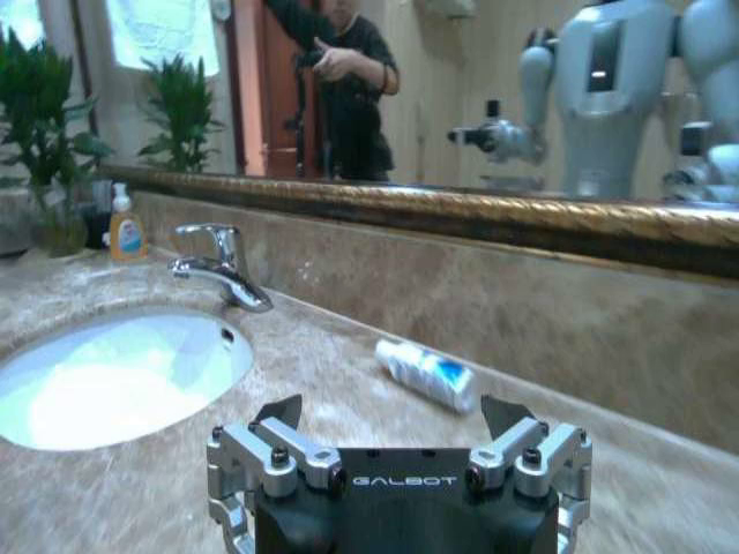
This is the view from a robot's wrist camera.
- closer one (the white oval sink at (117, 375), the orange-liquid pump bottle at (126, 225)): white oval sink
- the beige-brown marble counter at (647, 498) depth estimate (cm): 33
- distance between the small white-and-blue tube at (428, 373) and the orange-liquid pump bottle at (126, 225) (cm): 100
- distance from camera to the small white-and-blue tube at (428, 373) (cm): 44
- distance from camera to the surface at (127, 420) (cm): 47
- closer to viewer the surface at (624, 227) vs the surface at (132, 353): surface at (624, 227)
